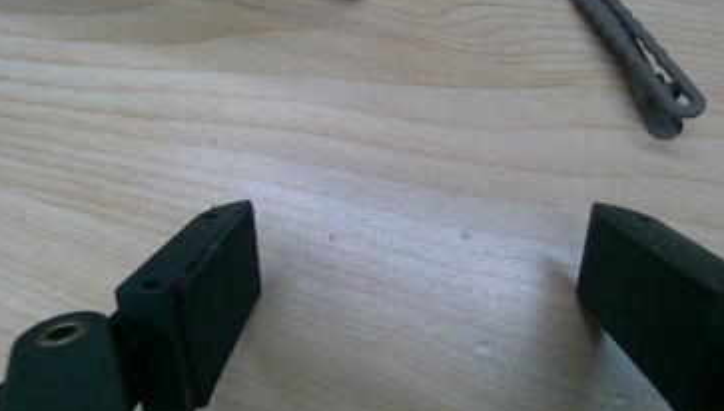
Find the difference in distance from the camera, the spot at (6, 70) versus the spot at (224, 228). Answer in centimetres. Leave out the unit.
Answer: 6.2
Please tell me the depth of the clip at (633, 48) as seen from the camera. Answer in centimetres. Leave out the unit.
Answer: 12.4
does the spot at (661, 200) exceed 5.6 cm in distance from the camera
Answer yes or no.
Answer: Yes
